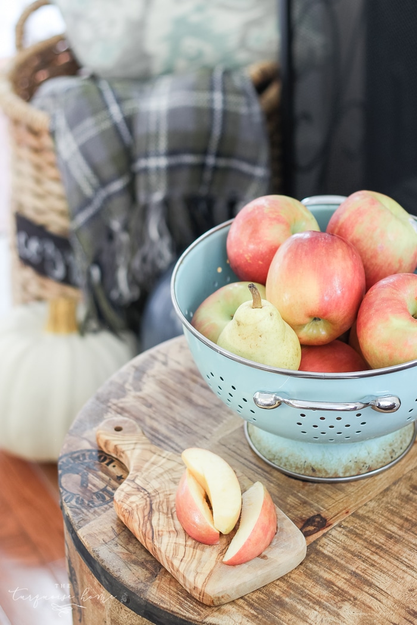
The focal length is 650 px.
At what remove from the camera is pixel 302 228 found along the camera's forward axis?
683 millimetres

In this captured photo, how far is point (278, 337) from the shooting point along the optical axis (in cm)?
55

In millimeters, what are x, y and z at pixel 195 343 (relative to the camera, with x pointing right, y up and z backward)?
(-12, -28, -593)

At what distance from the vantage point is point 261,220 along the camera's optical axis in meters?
0.67

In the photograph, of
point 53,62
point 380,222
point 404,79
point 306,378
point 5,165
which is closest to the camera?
point 306,378

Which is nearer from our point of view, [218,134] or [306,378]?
[306,378]

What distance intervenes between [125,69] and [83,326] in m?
0.58

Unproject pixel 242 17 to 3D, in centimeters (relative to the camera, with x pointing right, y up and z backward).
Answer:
(7, 64, -140)

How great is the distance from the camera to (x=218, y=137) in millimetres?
1357

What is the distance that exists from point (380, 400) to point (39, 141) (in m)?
1.10

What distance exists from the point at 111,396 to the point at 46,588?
545 mm

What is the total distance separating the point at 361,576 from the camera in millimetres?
546

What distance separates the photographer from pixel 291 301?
0.59m

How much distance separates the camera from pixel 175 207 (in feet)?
4.54

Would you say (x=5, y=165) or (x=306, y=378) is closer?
(x=306, y=378)

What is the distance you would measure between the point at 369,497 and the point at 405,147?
33.0 inches

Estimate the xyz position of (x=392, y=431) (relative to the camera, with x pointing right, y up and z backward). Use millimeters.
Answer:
(170, -110, -600)

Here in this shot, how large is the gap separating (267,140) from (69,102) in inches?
16.8

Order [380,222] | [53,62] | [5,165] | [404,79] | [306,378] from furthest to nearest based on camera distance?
[5,165]
[53,62]
[404,79]
[380,222]
[306,378]

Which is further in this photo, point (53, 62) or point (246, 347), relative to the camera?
point (53, 62)

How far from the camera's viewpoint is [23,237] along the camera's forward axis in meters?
1.53

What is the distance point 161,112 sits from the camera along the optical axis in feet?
4.32

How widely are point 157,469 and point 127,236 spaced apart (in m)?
0.81
